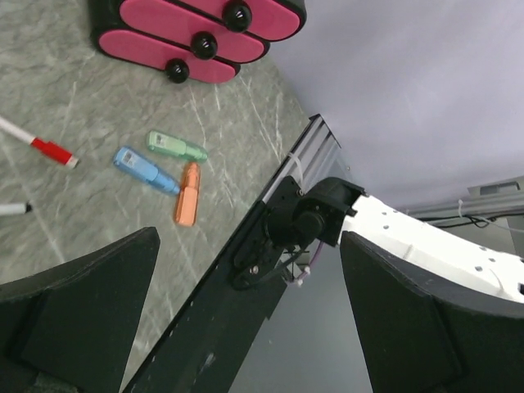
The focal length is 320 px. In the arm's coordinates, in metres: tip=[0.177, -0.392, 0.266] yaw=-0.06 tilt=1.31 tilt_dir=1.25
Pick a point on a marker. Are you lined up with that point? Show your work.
Marker: at (128, 160)
Spot straight below the gripper: (82, 270)
Offset right in the picture ≈ 0.021 m
Offset up in the picture ≈ 0.122 m
Picture right, in the arm's axes = (cos(yaw), sin(yaw)) = (cos(-0.06), sin(-0.06)) = (0.998, -0.060)
Picture up, in the arm's axes = (-sin(yaw), cos(yaw)) = (0.060, 0.998)
Move = offset right · picture right + offset up · picture up = 0.021 · (0.998, -0.060) + 0.122 · (0.060, 0.998) = (0.028, 0.120) m
Target = tip + move = (0.177, -0.392) + (0.028, 0.120) = (0.205, -0.272) m
Length of the move = √(0.028² + 0.120²) = 0.123 m
Lined up (within 0.02 m)? 0.123 ≥ 0.02, so no
